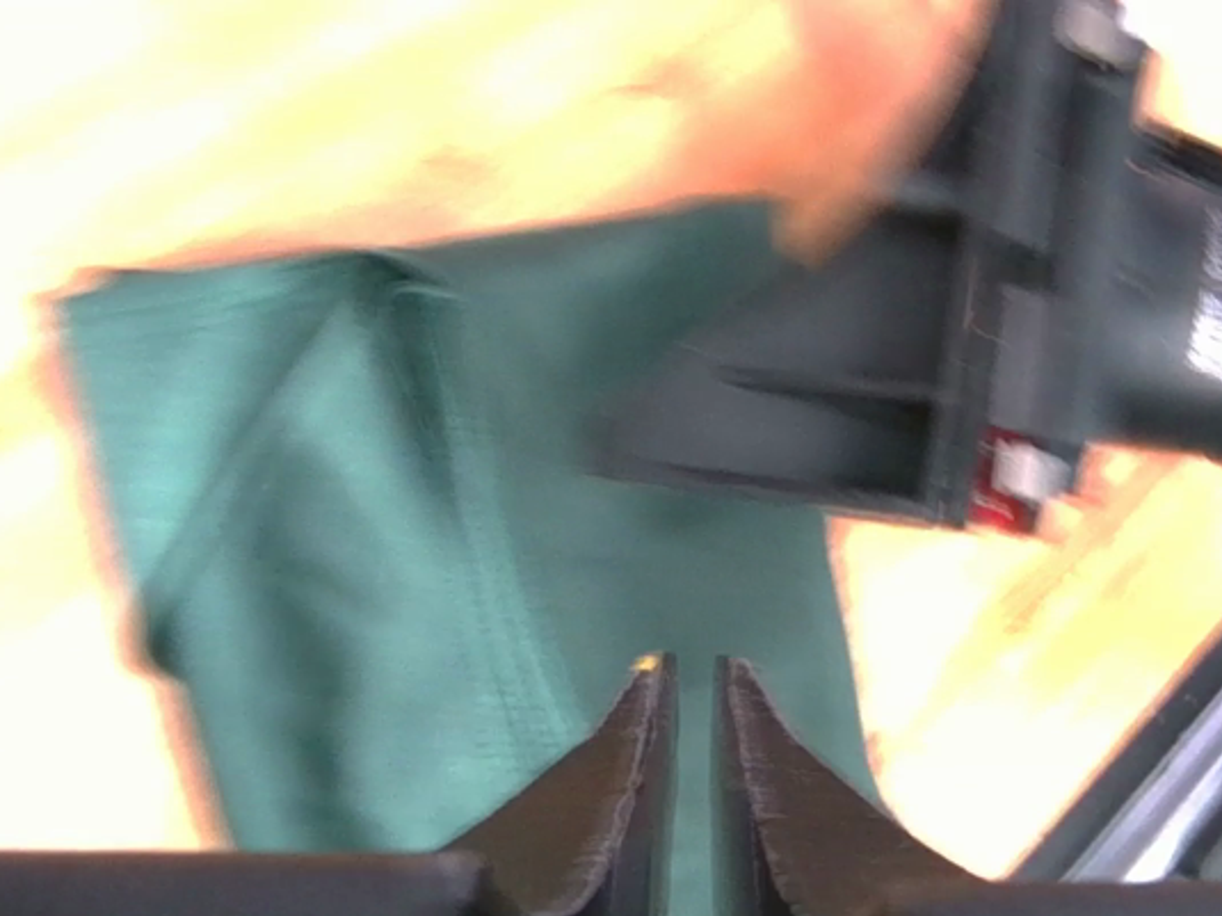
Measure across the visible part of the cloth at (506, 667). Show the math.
Real span ≈ 16.3 cm
Edge pixels: (196, 723), (837, 609)
Apparent span = sqrt((837 - 196)^2 + (723 - 609)^2) = 651 px
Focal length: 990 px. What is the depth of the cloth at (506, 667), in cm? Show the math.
Distance from the camera = focal length * real span / apparent span = 990 * 16.3 / 651 = 24.8 cm
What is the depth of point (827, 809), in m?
0.089
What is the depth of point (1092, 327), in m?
0.178
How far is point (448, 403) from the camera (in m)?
0.232
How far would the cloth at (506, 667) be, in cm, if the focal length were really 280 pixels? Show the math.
Distance from the camera = focal length * real span / apparent span = 280 * 16.3 / 651 = 7.0 cm
